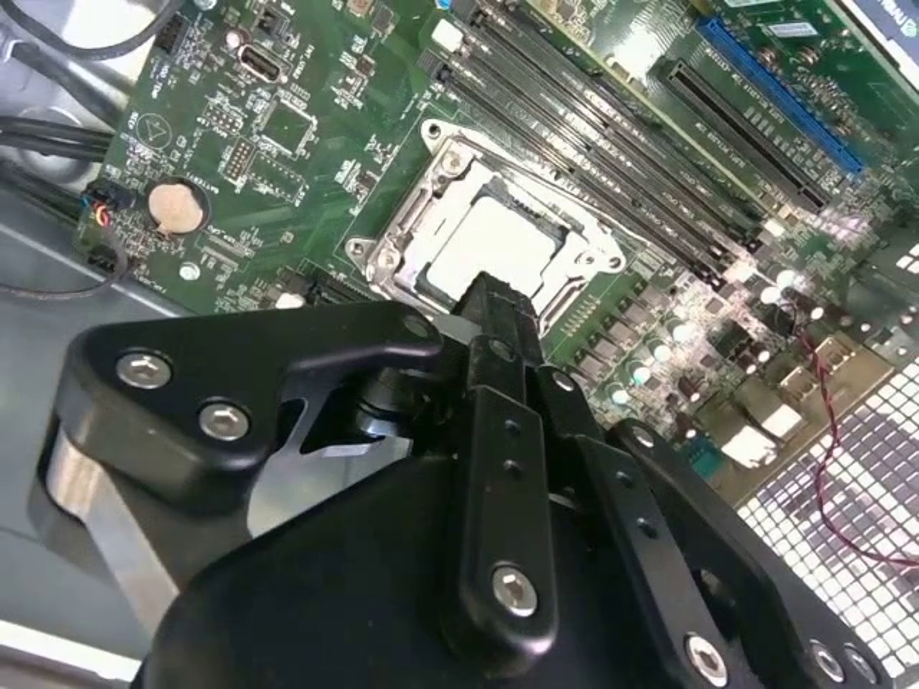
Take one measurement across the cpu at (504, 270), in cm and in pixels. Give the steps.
Real span ≈ 4.3 cm
Opposite edges: (453, 234), (534, 291)
Span in the image = √((534 − 453)² + (291 − 234)²) = 99 px
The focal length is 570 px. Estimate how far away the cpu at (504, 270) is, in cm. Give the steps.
Distance = focal length × real span / span in the image = 570 × 4.3 / 99 = 24.8 cm
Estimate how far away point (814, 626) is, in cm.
8.5
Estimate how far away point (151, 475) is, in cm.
6.9
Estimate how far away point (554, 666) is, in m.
0.064
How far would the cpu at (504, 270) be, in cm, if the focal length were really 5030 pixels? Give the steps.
Distance = focal length × real span / span in the image = 5030 × 4.3 / 99 = 218.5 cm
